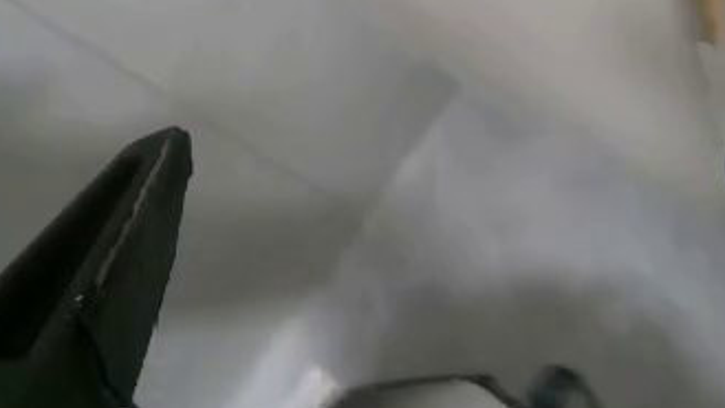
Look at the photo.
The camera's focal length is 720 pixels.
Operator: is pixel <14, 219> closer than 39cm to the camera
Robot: no
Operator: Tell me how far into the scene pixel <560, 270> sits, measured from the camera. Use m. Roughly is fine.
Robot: 0.85m
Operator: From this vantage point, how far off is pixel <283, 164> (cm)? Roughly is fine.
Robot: 85cm
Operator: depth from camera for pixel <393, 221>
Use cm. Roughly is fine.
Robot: 99cm
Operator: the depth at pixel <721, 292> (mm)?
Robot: 748mm
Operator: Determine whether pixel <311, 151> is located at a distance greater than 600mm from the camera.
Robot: yes
